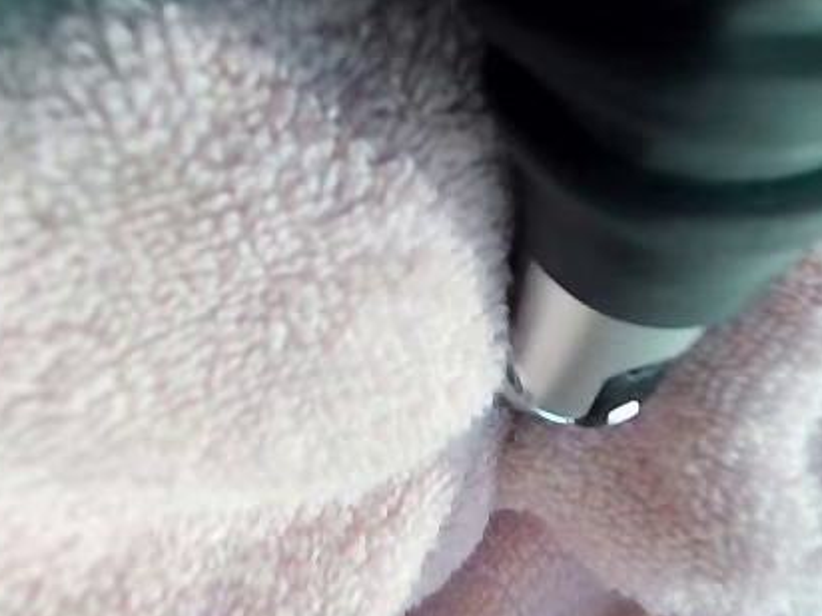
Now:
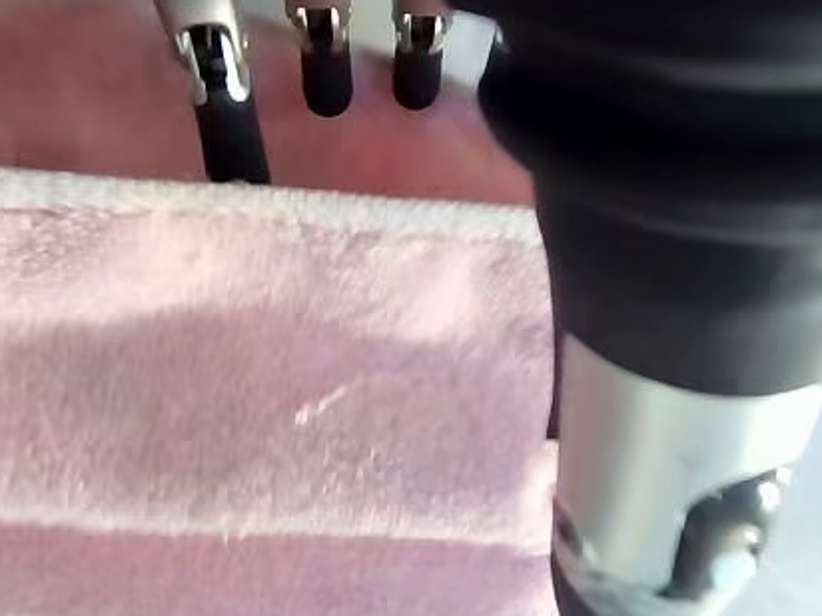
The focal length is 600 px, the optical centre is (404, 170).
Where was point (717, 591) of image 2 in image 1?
on the gripper
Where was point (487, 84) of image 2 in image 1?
on the gripper
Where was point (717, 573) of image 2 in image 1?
on the gripper
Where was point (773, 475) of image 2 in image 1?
on the gripper
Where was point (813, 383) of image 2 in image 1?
on the gripper
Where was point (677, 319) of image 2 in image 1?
on the gripper
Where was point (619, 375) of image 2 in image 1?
on the gripper
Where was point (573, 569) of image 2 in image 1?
on the gripper
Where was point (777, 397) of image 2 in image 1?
on the gripper
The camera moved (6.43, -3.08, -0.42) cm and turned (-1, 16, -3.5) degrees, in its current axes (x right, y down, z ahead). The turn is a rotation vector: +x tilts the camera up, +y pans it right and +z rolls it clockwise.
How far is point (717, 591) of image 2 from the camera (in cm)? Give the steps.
Same point in image 1: it moves with the camera, so can't triangulate
Depth ≈ 7.7 cm
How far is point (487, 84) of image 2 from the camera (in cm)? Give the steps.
Same point in image 1: it moves with the camera, so can't triangulate
Depth ≈ 7.7 cm
